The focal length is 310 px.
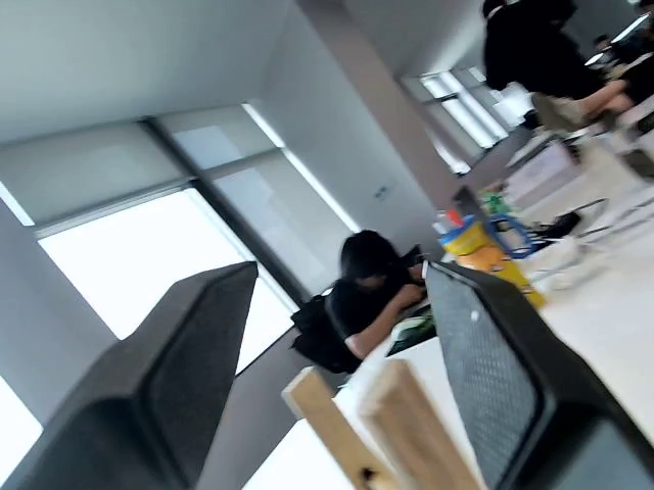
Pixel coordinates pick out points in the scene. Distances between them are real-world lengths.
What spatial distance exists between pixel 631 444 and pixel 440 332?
0.05 m

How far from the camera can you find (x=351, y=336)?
115.6 cm

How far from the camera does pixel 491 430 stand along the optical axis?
0.215ft

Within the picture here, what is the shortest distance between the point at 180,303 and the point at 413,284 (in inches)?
46.62

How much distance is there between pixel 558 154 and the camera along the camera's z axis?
1169 mm

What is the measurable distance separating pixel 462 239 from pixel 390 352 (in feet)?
1.55

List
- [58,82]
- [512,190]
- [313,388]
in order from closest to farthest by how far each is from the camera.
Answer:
[313,388] < [512,190] < [58,82]

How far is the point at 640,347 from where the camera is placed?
344 millimetres

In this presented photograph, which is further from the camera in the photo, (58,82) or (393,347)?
(58,82)

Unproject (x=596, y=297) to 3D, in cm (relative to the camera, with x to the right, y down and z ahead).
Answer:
(40.8, 5.7, 47.8)

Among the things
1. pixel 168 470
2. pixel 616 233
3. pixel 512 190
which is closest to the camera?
pixel 168 470

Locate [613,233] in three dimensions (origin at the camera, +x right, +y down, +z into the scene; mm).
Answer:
(548, -53, 600)

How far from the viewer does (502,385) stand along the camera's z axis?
0.06m

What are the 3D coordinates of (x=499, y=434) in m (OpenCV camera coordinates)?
(0.034, 0.035, 0.063)

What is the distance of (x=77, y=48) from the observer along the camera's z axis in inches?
62.98

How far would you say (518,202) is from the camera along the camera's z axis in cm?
122.6

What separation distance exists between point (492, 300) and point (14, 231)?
2.12 m

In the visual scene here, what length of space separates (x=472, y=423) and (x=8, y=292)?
2.00 meters

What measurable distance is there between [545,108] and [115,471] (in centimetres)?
190.5

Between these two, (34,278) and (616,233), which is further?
(34,278)

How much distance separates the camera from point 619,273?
489 mm

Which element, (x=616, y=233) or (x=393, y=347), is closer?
(x=616, y=233)

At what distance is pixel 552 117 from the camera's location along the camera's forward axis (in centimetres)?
145.6
